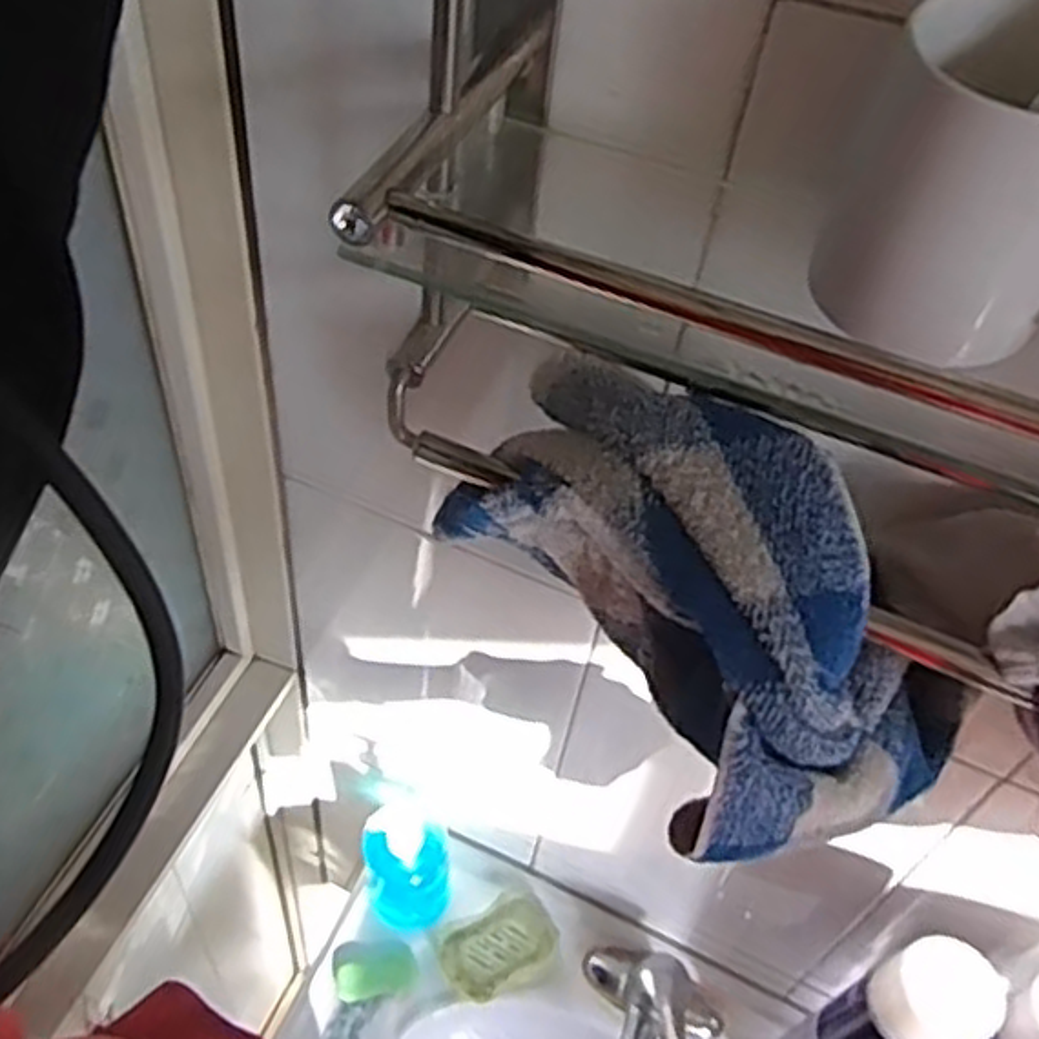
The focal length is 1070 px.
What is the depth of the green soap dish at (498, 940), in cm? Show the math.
Opposite edges: (447, 983), (549, 914)
Actual size ≈ 11.4 cm
Size in the image = √((549 - 447)² + (983 - 914)²) = 123 px
Distance = focal length × actual size / size in the image = 1070 × 11.4 / 123 = 99.2 cm
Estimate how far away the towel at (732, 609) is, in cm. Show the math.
Opposite edges: (538, 368), (880, 821)
Actual size ≈ 25.1 cm
Size in the image = √((880 - 538)² + (821 - 368)²) = 568 px
Distance = focal length × actual size / size in the image = 1070 × 25.1 / 568 = 47.3 cm
